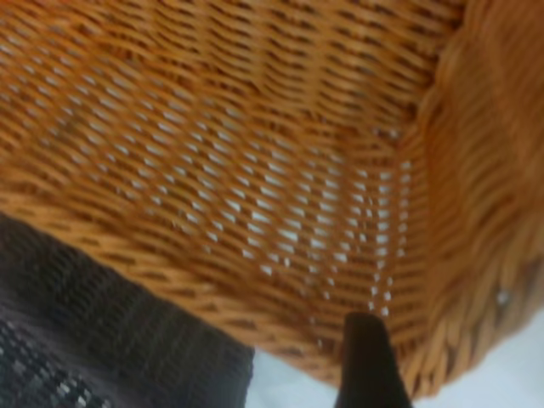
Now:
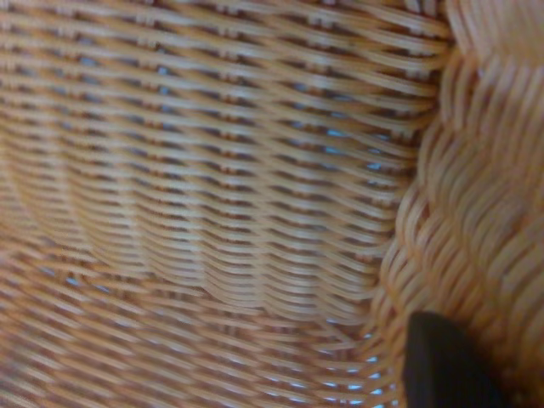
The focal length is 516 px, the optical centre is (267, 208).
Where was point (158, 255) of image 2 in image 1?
[218, 38]
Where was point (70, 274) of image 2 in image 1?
[128, 52]
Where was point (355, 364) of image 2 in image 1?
[389, 169]
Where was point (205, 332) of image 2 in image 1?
[251, 125]
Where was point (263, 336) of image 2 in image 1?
[305, 136]
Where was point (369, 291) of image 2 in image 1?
[420, 92]
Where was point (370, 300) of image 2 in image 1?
[417, 105]
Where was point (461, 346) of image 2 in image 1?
on the gripper
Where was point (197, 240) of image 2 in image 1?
[261, 20]
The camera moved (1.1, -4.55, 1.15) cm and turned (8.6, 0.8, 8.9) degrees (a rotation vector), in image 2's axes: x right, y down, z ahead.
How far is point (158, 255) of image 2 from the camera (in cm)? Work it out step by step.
Same point in image 1: (218, 38)
Lens distortion: small
Without the rotation = (218, 38) rotated by (-8.6, -0.8, -8.9) degrees = (194, 130)
Shift in y = 130 − 255 = -125 px
Pixels from centre = 130 − 208 = -78 px
Depth = (focal length × move down − pixels from centre × move ahead) ÷ shift = (516 × (-4.55) − (-78) × 1.15) ÷ (-125) = (-2347.8 − (-89.7)) ÷ (-125) = -2258.1 ÷ (-125) = 18.1 cm
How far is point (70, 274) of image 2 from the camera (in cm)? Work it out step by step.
Same point in image 1: (128, 52)
Lens distortion: small
Without the rotation = (128, 52) rotated by (-8.6, -0.8, -8.9) degrees = (109, 156)
Shift in y = 156 − 274 = -118 px
Pixels from centre = 156 − 208 = -52 px
Depth = (focal length × move down − pixels from centre × move ahead) ÷ shift = (516 × (-4.55) − (-52) × 1.15) ÷ (-118) = (-2347.8 − (-59.8)) ÷ (-118) = -2288 ÷ (-118) = 19.4 cm
